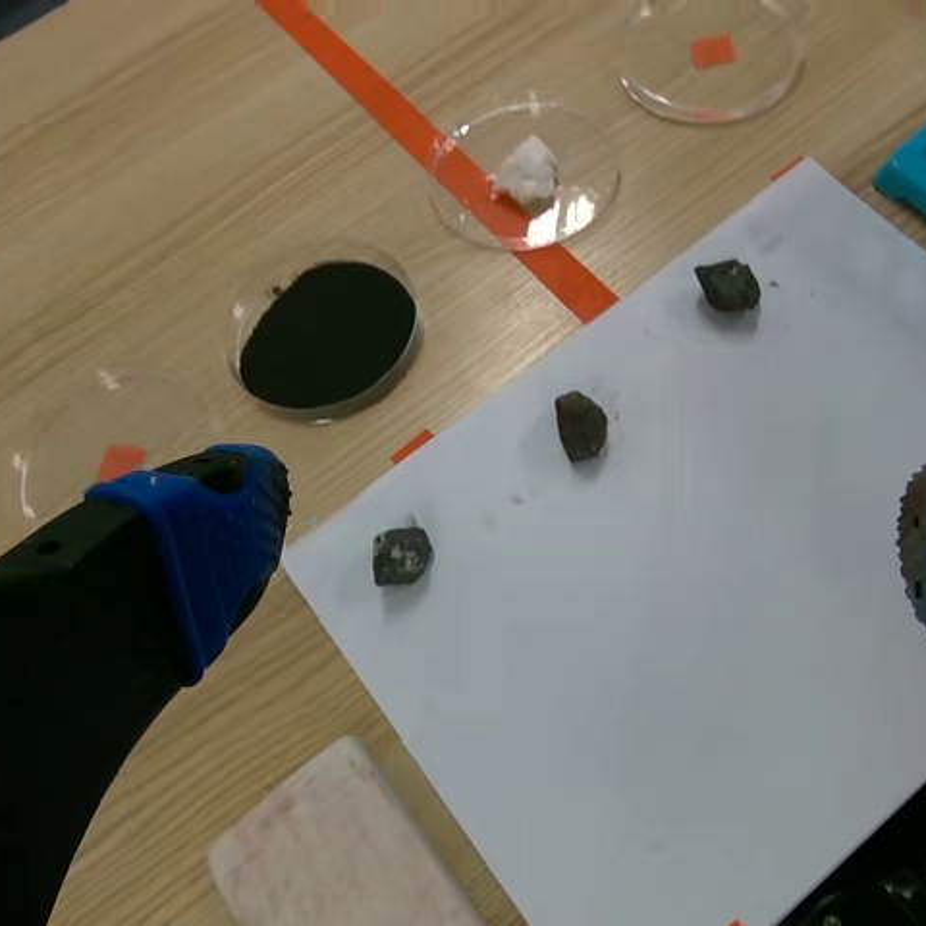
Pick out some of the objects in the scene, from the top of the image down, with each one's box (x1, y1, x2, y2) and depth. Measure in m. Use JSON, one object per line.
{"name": "petri dish", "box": [621, 0, 808, 125], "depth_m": 0.381}
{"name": "petri dish", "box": [430, 95, 621, 251], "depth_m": 0.365}
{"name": "white rock", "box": [492, 135, 558, 208], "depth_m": 0.350}
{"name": "petri dish", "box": [226, 241, 422, 422], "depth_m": 0.340}
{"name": "black powder", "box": [239, 260, 417, 409], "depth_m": 0.340}
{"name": "dark rock", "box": [694, 260, 760, 313], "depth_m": 0.312}
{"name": "petri dish", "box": [14, 368, 210, 525], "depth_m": 0.337}
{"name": "dark rock", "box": [556, 392, 608, 463], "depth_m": 0.295}
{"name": "dark rock", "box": [372, 527, 434, 586], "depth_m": 0.278}

